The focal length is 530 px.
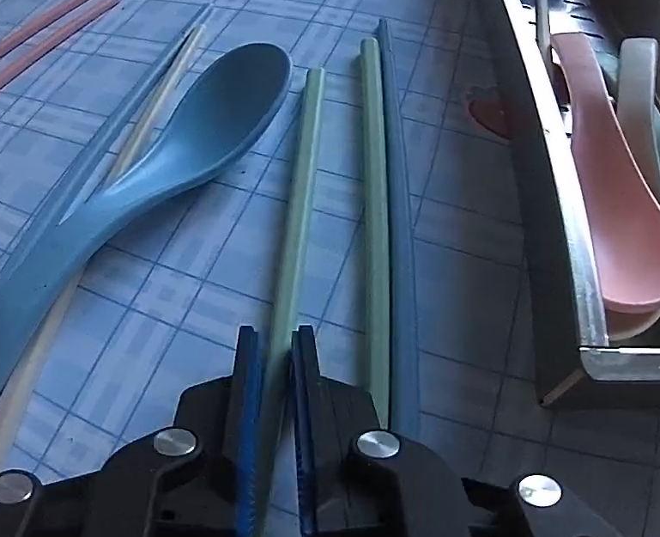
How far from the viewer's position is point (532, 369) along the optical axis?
0.443 ft

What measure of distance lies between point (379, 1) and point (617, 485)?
223 millimetres

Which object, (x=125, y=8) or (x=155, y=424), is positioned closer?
(x=155, y=424)

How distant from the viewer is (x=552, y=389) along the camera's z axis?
4.74 inches

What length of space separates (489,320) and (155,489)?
0.10 meters

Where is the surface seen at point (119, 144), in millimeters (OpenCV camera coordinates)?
(-75, -43, 174)

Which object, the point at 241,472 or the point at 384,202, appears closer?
the point at 241,472

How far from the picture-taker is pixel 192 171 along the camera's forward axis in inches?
5.96

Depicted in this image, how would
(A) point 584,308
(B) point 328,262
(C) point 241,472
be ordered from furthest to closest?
(B) point 328,262 → (A) point 584,308 → (C) point 241,472

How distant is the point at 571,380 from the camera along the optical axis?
110mm

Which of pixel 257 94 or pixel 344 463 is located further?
pixel 257 94

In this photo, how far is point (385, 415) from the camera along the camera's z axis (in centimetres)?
12.4

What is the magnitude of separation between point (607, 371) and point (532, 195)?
0.220 ft

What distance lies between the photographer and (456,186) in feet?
0.55

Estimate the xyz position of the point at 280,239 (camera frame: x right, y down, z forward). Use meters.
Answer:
(-0.015, -0.009, 0.155)

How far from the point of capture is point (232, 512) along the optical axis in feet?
0.23

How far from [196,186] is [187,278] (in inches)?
1.36

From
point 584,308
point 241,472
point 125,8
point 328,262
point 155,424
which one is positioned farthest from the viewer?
point 125,8

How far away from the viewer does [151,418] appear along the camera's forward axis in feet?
0.41

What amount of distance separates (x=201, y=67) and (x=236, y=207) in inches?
3.01

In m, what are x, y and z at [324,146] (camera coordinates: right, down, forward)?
(-0.001, -0.041, 0.176)

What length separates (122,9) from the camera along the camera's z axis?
0.735 feet

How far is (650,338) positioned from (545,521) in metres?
0.09
